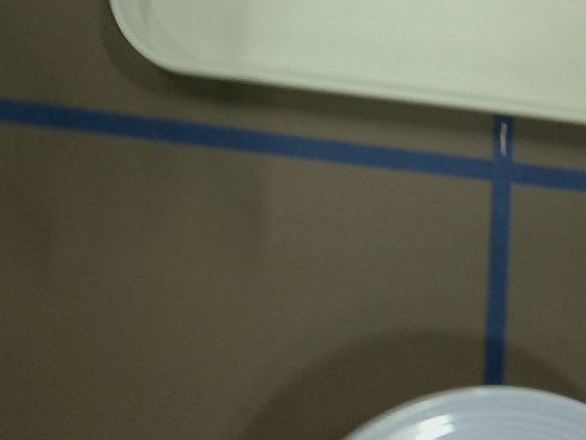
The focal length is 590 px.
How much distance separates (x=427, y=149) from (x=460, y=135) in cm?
1.8

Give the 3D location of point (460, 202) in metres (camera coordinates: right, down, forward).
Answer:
(0.080, -0.008, 0.283)

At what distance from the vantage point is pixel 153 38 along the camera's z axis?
25.9 cm

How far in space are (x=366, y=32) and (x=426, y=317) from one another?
0.449ft

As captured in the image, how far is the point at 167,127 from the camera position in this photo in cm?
26.9

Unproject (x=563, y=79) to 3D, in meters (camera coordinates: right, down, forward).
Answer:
(0.132, -0.069, 0.288)

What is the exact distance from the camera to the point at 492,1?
285 mm

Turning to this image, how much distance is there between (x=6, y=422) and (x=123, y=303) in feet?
0.231

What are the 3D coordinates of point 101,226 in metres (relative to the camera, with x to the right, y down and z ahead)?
(-0.086, 0.003, 0.265)

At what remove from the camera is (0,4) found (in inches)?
10.27

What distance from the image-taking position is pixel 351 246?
27.6cm

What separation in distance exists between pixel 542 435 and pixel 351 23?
0.652 feet

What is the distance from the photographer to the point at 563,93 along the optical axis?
11.33 inches

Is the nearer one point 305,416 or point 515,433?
point 515,433

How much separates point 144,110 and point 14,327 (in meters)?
0.111

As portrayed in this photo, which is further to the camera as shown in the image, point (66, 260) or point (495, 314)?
point (495, 314)

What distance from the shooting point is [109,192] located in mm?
265

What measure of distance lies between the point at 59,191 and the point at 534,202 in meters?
0.222

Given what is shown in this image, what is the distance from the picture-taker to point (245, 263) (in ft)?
0.889

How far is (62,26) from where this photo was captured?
26.3cm

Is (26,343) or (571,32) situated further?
(571,32)
